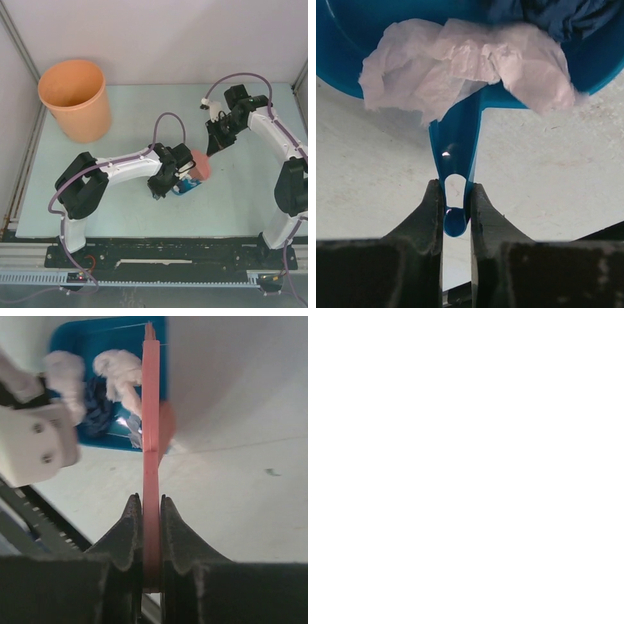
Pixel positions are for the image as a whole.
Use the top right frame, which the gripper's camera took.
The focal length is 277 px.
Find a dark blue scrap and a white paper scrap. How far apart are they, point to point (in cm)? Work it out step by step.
Dark blue scrap: pixel (558, 16), depth ≈ 9.4 cm
White paper scrap: pixel (467, 64), depth ≈ 8.8 cm
Gap in the image plane ≈ 3.6 cm
Depth gap = 9.4 − 8.8 = 0.6 cm
Straight-line distance = √(gap in the image plane² + depth gap²) = √(3.6² + 0.6²) = 3.6 cm
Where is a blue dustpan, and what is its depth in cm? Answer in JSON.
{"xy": [320, 38], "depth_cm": 9.9}
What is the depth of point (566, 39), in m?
0.097
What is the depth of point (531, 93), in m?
0.090
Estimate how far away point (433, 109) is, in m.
0.095
